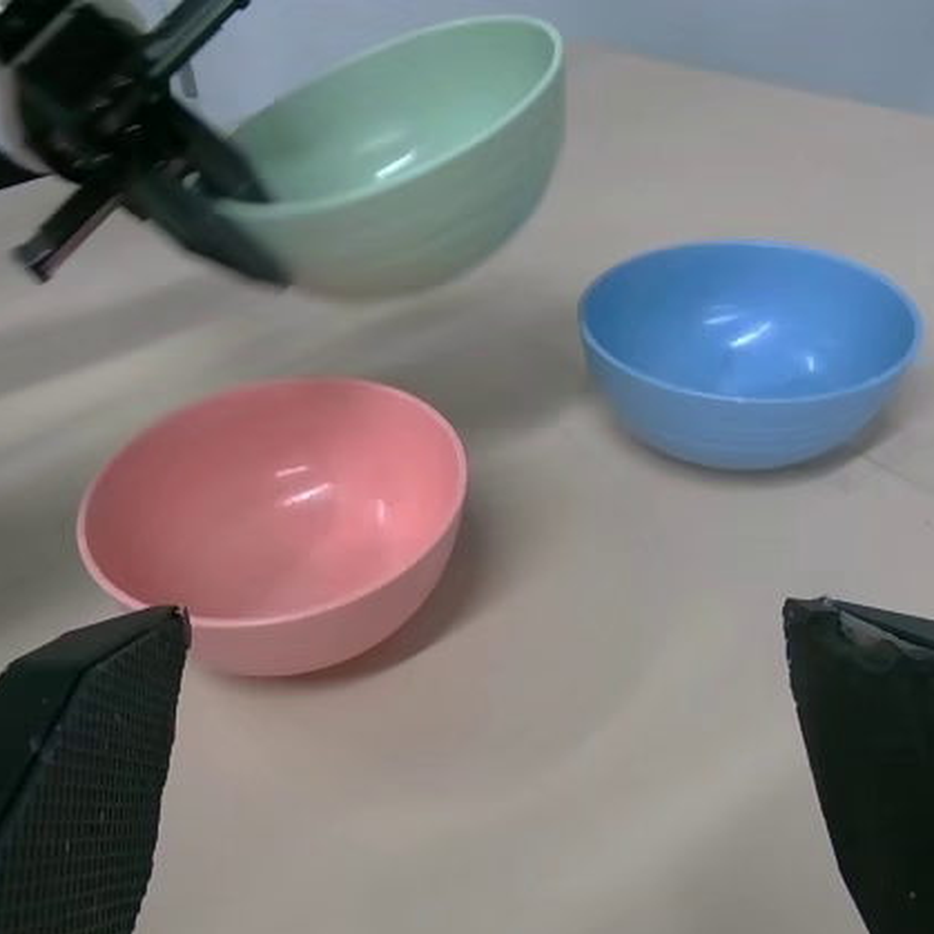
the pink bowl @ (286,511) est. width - 12 centimetres.
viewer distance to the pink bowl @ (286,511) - 35 centimetres.
